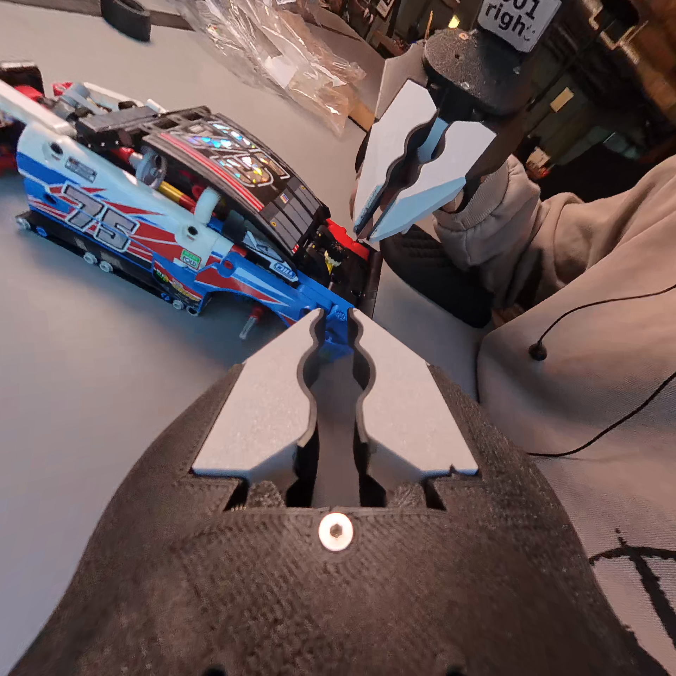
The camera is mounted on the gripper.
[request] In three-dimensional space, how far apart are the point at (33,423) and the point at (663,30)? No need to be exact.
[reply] Around 7.32 meters.
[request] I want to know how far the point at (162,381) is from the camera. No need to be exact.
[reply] Around 0.14 meters.
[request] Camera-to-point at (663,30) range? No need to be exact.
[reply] Around 3.90 meters.
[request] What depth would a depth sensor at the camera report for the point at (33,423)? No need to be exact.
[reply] Around 0.11 meters.
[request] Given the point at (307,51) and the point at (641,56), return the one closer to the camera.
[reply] The point at (307,51).
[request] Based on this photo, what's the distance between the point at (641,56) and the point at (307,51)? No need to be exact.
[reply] Around 6.75 meters.
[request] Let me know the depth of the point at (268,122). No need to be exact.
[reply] Around 0.37 meters.
